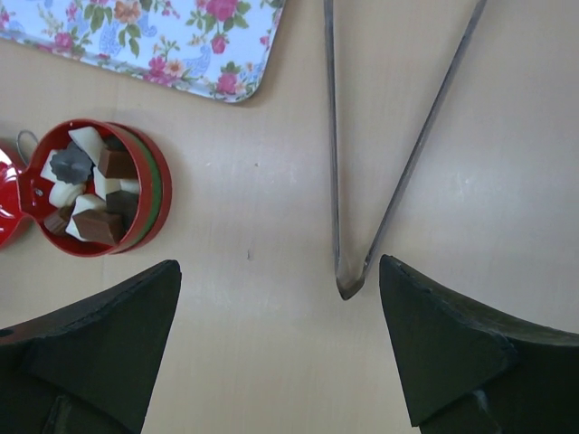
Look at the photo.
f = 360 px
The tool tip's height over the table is 0.123 m.
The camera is 0.264 m above the table.
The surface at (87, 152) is 0.032 m above the table.
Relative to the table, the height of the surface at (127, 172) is 0.030 m.
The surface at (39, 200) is 0.026 m above the table.
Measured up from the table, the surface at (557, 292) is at 0.000 m.
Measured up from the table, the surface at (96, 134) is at 0.036 m.
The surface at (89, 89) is 0.000 m above the table.
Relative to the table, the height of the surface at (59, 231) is 0.032 m.
